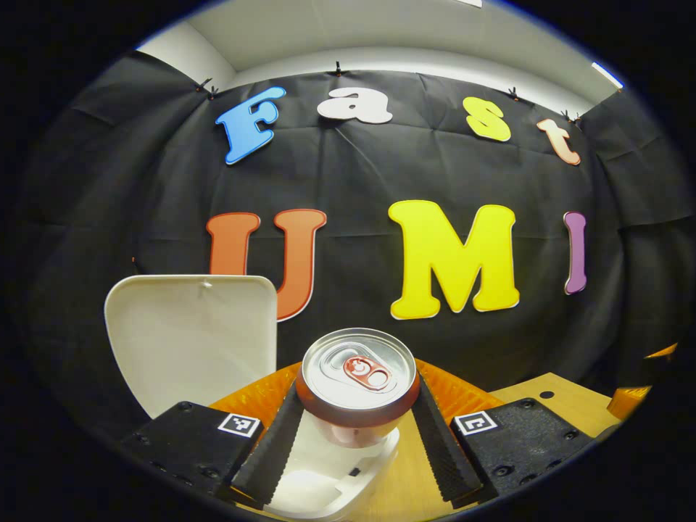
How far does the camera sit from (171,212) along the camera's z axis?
0.510 metres

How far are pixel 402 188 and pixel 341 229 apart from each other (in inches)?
7.68

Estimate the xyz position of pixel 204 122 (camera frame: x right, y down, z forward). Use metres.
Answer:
(-0.544, -0.581, 0.583)

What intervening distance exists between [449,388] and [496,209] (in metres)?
0.600

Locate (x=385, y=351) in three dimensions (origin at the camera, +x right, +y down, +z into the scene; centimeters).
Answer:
(2.0, 5.6, 11.6)

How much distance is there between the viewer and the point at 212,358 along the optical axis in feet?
0.633

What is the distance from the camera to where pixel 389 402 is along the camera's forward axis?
8.8 centimetres

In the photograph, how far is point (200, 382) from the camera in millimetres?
175

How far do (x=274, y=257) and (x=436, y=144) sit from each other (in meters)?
0.569

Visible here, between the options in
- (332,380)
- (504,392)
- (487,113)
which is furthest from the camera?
(487,113)

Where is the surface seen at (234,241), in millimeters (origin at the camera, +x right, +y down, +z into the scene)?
(-279, -56, 519)

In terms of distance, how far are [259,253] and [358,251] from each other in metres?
0.232

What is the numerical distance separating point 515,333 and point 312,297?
1.815 feet

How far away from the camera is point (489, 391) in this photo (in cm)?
48.1

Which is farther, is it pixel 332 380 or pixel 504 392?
pixel 504 392

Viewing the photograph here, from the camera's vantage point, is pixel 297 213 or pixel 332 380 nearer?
pixel 332 380

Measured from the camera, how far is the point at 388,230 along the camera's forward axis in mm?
527

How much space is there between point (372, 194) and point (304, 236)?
0.655 feet

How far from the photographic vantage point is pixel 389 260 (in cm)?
51.7

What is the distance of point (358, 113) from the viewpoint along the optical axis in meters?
0.586

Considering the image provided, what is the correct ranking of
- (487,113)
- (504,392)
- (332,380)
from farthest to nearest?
(487,113) > (504,392) > (332,380)

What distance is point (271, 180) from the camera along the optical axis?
56.5cm
